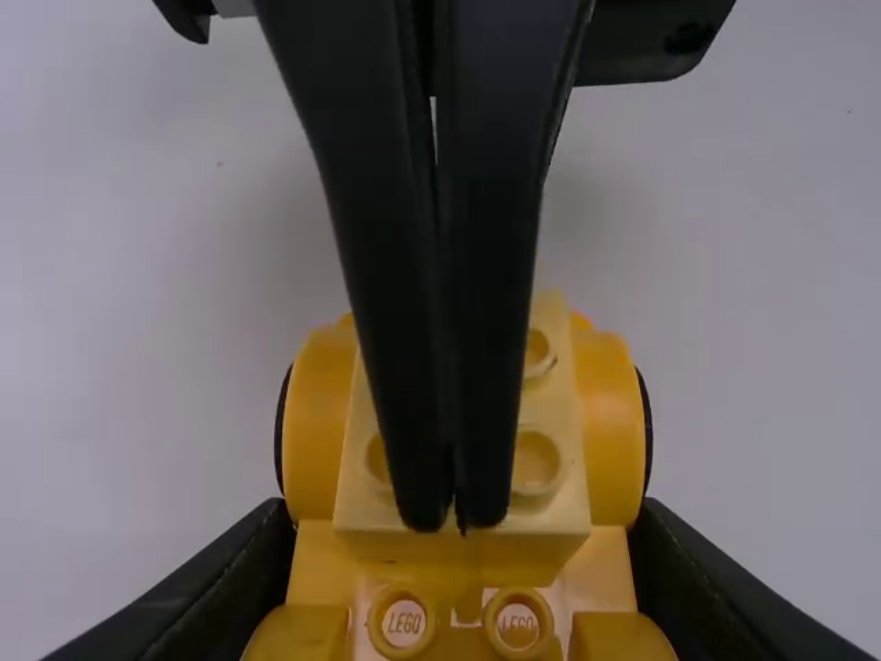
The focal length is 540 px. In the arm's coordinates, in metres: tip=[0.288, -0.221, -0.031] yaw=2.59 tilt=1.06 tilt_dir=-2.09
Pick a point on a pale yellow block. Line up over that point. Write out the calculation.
Pale yellow block: pixel (551, 517)
Spot straight below the gripper: (454, 530)
Error right in the picture ≈ 0.014 m
Error up in the picture ≈ -0.006 m, after correcting for the viewing angle (in raw pixels, the point is above the landing spot)
Picture right, in the arm's axes = (cos(yaw), sin(yaw)) = (cos(2.59), sin(2.59)) = (-0.852, 0.524)
Picture up, in the arm's axes = (-sin(yaw), cos(yaw)) = (-0.524, -0.852)
Move = error right * picture right + error up * picture up = 0.014 * (-0.852, 0.524) + (-0.006) * (-0.524, -0.852) = (-0.009, 0.012) m
New position = tip + move = (0.288, -0.221) + (-0.009, 0.012) = (0.279, -0.209) m
Distance to move = sqrt((-0.009)^2 + 0.012^2) = 0.015 m
Lined up before the move (within 0.02 m)? 0.015 < 0.02, so yes
